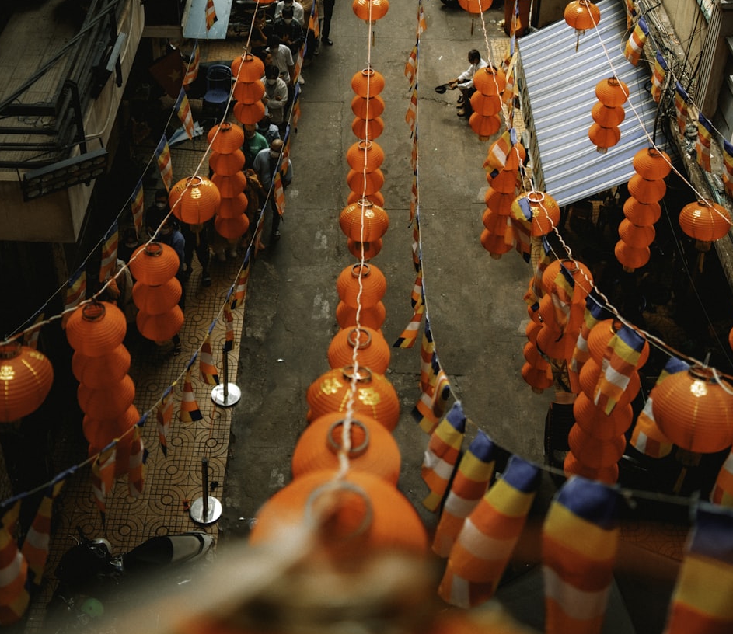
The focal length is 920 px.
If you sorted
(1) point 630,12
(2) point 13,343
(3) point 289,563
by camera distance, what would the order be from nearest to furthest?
(3) point 289,563
(2) point 13,343
(1) point 630,12

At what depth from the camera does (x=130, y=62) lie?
1481cm

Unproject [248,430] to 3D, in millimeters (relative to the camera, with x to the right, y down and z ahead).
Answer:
(-1779, 1715, 13870)

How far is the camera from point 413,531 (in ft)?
19.3

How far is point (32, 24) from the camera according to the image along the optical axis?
14819mm

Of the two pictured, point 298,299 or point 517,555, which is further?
point 298,299

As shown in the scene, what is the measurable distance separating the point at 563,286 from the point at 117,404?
213 inches

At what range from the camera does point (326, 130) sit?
2062 centimetres

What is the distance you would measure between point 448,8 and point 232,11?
645cm

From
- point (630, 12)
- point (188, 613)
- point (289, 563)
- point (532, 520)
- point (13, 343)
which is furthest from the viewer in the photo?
point (630, 12)

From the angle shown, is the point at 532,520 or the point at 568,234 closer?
the point at 532,520

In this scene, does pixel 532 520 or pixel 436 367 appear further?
pixel 532 520

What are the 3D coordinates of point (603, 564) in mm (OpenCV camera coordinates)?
(1470, 1535, 5705)

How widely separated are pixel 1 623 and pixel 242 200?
879 cm

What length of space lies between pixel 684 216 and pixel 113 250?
7.37m

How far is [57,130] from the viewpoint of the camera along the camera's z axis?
11.6 metres

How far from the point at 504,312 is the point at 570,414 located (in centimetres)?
413

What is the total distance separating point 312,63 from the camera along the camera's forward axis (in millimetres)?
22871

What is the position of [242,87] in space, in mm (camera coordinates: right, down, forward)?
(-2048, -3807, 15277)

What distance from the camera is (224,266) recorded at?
54.6 feet

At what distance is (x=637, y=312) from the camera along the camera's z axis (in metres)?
13.8

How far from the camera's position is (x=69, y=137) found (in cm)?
1169

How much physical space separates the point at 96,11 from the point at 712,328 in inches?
406
